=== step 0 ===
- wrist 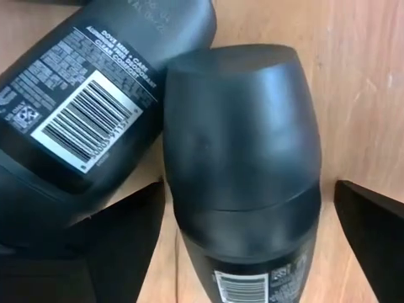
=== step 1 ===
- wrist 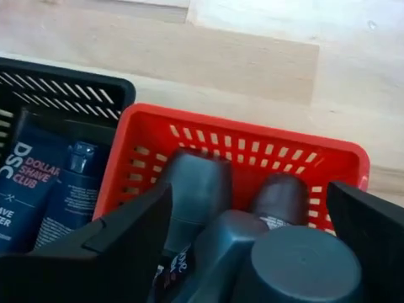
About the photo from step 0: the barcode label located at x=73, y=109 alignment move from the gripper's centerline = Left by 2.0 inches and up by 1.6 inches.
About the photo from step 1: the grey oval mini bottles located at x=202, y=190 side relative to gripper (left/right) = Left.
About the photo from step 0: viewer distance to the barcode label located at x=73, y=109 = 2.7 inches.
